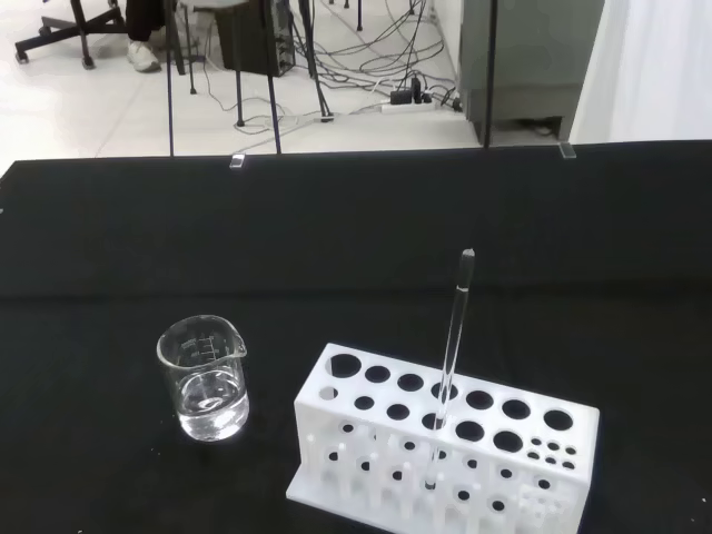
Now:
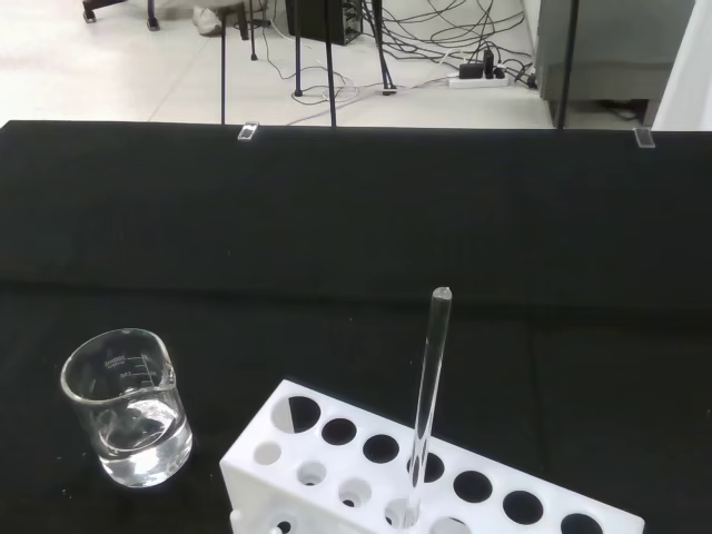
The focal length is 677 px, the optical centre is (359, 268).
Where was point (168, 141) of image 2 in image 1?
[168, 173]
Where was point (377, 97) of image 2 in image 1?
[316, 124]
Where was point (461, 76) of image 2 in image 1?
[392, 102]
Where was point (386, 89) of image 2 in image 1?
[324, 117]
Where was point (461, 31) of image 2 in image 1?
[387, 61]
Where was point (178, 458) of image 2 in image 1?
[243, 416]
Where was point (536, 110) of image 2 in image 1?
[464, 131]
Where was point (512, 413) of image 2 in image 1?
[492, 363]
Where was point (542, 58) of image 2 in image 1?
[466, 83]
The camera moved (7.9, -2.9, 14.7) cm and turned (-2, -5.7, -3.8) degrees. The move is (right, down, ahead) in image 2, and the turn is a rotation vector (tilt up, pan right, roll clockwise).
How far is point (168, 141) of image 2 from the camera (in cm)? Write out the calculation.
In image 1: (168, 173)
Lens distortion: small
Corrected for the turn = (168, 173) rotated by (2, 5.7, 3.8) degrees = (245, 141)
Parallax in x = 245 − 168 = 77 px
Pixels from centre = 245 − 359 = -114 px
Depth = (focal length × move right − pixels from centre × move ahead) ÷ parallax = (677 × 7.9 − (-114) × 14.7) ÷ 77 = (5348.3 − (-1675.8)) ÷ 77 = 7024.1 ÷ 77 = 91.2 cm
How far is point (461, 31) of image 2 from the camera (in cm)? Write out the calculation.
In image 1: (387, 61)
Lens distortion: small
Corrected for the turn = (387, 61) rotated by (2, 5.7, 3.8) degrees = (470, 37)
Parallax in x = 470 − 461 = 9 px, too small to triangulate
Depth ≈ 314.6 cm
